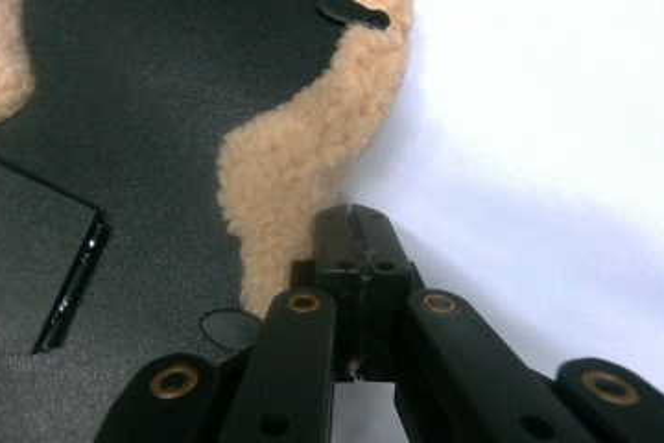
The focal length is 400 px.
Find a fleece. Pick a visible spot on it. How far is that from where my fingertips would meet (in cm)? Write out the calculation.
Where the fingertips would meet: at (339, 244), depth ≈ 11.2 cm
Fleece: at (290, 152), depth ≈ 10.8 cm
Forward = object depth - fingertip depth = 10.8 - 11.2 = -0.4 cm
Right of the fingertips ≈ -1.3 cm
Down from the fingertips ≈ -2.5 cm
Straight-line distance = √(forward² + right² + down²) = √((-0.4)² + (-1.3)² + (-2.5)²) = 2.8 cm
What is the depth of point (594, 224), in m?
0.132
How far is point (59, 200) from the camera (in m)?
0.101
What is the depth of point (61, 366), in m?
0.093
